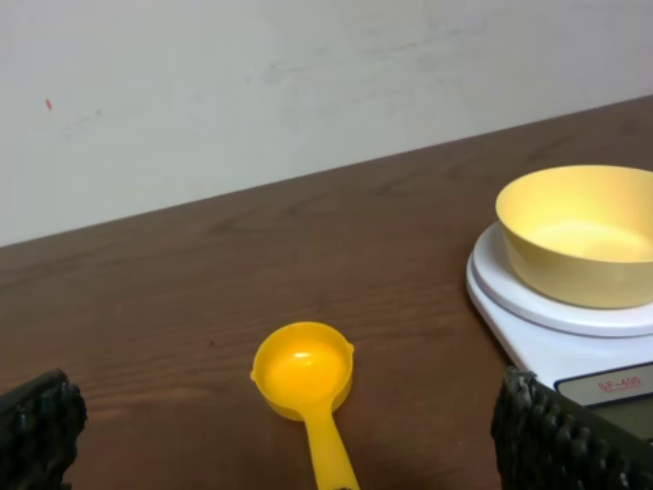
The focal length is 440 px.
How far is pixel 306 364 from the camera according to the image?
0.308m

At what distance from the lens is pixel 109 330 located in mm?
390

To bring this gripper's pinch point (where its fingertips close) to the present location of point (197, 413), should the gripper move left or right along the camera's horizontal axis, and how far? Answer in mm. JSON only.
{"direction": "left", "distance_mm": 81}

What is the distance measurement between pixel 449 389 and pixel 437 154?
15.27 inches

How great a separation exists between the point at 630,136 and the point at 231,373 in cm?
54.5

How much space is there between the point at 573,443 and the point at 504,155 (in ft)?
1.797

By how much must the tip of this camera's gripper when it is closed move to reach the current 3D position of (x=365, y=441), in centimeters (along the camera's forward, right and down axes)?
(17.2, 3.1, 8.4)

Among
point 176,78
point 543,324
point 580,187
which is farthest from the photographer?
point 176,78

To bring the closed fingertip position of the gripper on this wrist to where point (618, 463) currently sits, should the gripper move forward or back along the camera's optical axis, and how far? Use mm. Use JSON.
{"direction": "back", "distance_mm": 28}

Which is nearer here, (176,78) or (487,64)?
(176,78)

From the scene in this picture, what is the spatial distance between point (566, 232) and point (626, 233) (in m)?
0.036

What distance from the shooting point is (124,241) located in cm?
53.4

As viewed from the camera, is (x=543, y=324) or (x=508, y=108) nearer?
(x=543, y=324)

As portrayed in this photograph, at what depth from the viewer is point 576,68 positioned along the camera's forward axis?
2.076 ft

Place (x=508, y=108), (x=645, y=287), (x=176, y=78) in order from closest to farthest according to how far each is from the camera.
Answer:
(x=645, y=287) < (x=176, y=78) < (x=508, y=108)

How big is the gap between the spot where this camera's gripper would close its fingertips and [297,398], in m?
0.207

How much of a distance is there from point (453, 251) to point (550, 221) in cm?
9.4

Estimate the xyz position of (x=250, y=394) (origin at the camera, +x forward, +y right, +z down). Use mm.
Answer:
(307, -54, 105)

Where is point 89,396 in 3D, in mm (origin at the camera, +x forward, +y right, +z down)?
(324, -183, 117)

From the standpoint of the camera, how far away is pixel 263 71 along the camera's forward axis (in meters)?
0.539

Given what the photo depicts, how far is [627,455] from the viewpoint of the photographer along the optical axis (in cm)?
6.7

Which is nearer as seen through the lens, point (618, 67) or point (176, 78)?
point (176, 78)

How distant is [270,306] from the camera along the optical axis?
386mm

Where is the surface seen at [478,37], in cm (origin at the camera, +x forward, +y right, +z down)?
(58.0, 19.3, -26.6)

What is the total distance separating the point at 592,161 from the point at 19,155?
68.6 centimetres

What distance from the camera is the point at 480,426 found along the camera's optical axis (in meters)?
0.265

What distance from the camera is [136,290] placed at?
0.438 metres
